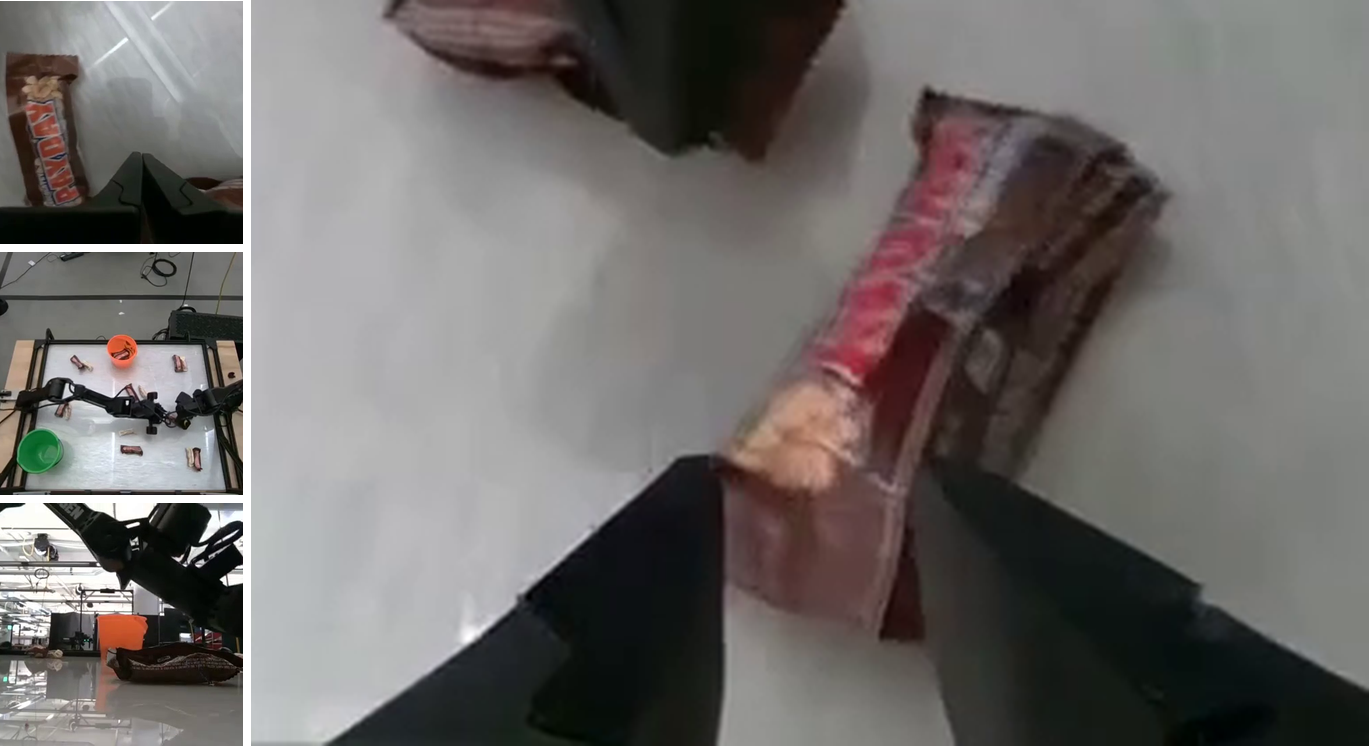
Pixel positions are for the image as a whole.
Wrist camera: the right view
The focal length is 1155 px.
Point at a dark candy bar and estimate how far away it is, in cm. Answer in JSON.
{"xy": [941, 336], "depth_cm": 15.2}
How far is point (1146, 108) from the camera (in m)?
0.208
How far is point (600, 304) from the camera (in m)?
0.209
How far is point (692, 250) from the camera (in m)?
0.211
